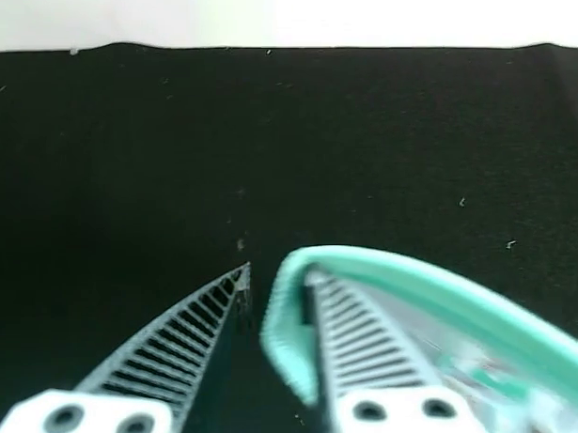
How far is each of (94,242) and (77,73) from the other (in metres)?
0.131

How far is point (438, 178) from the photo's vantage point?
31.2 centimetres

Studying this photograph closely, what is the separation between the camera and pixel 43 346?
0.264 metres

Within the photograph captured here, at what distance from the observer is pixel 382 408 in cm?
7.7

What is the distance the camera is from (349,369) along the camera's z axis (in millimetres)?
92

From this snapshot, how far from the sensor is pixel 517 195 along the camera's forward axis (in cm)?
31.3

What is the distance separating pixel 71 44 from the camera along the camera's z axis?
1.059 feet

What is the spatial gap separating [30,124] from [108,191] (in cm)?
7.8

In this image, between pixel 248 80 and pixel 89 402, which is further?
pixel 248 80

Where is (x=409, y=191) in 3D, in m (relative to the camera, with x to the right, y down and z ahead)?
(0.086, -0.018, 0.308)

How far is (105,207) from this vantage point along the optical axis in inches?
11.41

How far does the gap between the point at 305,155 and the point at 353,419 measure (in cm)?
24.8

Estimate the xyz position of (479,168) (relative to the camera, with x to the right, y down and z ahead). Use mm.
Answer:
(140, -35, 316)

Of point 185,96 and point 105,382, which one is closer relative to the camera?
point 105,382

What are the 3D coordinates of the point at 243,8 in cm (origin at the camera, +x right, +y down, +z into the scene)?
(-3.6, -16.7, 34.1)

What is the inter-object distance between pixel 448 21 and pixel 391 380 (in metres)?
0.344

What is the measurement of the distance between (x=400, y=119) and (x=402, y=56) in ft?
0.181

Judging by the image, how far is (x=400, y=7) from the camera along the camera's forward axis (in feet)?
1.153

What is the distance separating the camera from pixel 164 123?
0.309 meters

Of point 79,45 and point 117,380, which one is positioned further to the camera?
point 79,45

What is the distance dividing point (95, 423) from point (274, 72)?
293 millimetres
